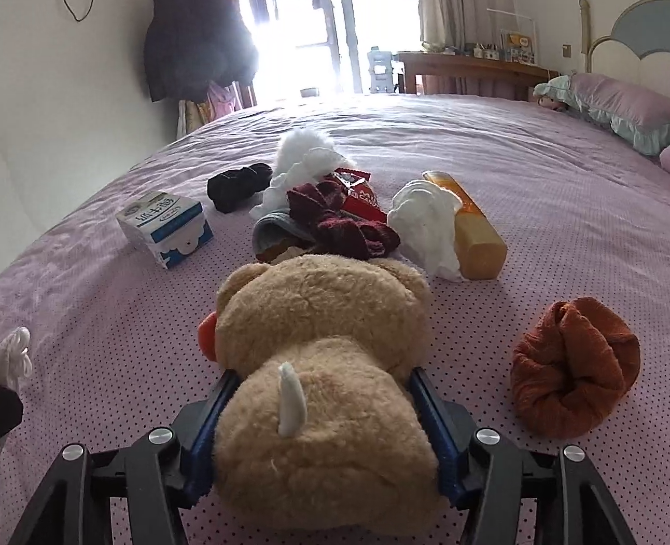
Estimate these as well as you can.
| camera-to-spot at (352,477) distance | 6 cm |
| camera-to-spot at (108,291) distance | 22 cm |
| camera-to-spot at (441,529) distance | 8 cm |
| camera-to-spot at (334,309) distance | 11 cm |
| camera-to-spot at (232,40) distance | 165 cm |
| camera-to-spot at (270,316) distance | 10 cm |
